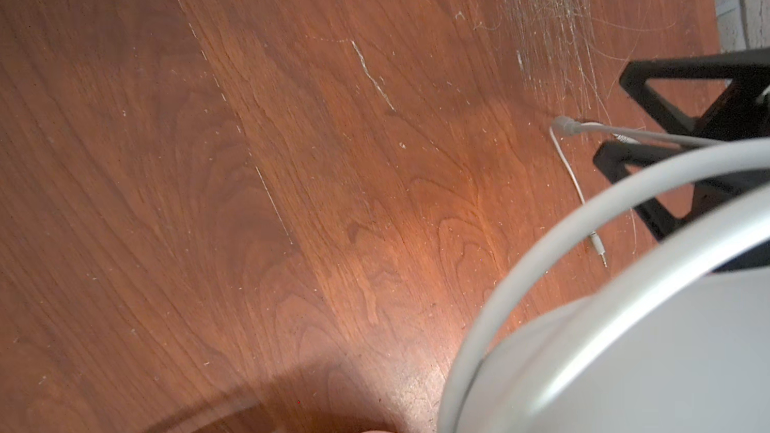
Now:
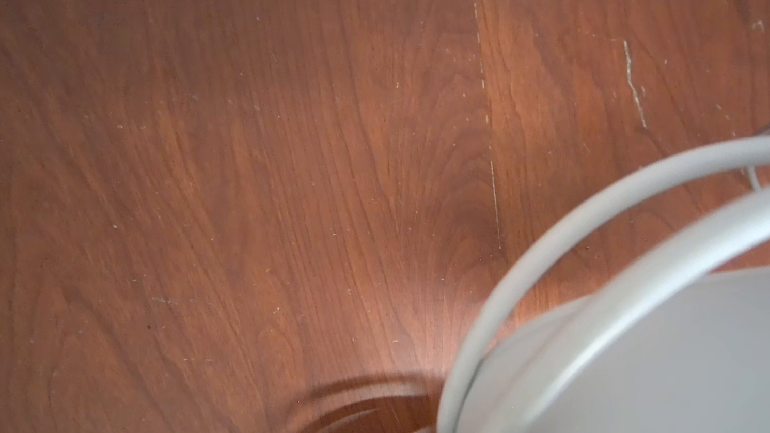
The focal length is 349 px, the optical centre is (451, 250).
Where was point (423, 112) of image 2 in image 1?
[165, 135]
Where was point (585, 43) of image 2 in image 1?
[316, 47]
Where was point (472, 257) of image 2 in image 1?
[265, 259]
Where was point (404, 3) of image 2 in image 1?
[105, 32]
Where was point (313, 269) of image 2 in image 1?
[78, 322]
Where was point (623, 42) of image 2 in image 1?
[351, 41]
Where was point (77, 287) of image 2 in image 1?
out of view
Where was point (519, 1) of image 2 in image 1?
[238, 17]
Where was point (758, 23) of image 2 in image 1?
[459, 14]
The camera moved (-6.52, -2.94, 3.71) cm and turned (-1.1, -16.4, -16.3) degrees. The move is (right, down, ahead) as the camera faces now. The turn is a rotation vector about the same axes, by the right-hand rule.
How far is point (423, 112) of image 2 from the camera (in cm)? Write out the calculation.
In image 1: (165, 135)
Lens distortion: small, but non-square pixels can throw off triangulation
Estimated depth: about 20.8 cm
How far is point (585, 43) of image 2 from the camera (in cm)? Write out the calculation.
In image 1: (316, 47)
Lens distortion: small, but non-square pixels can throw off triangulation
Estimated depth: about 21.6 cm
